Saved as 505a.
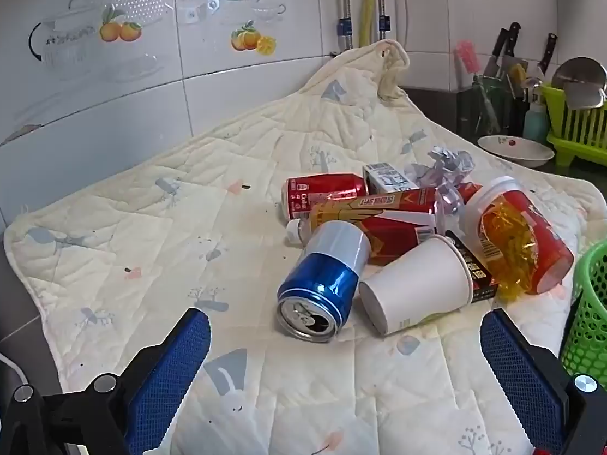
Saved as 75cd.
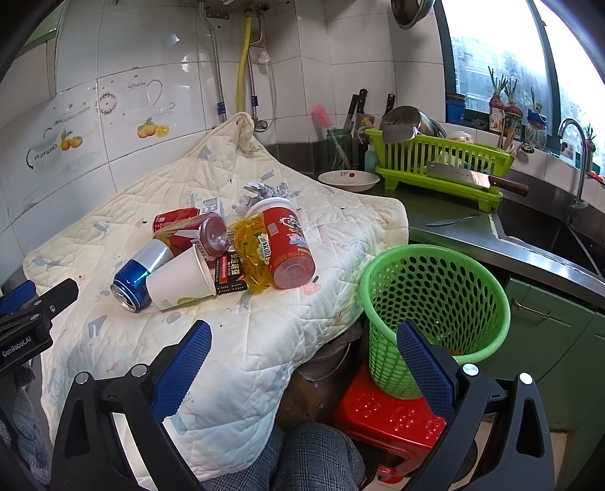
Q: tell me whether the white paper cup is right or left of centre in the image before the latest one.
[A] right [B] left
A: [A] right
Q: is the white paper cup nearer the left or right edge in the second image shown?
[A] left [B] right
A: [A] left
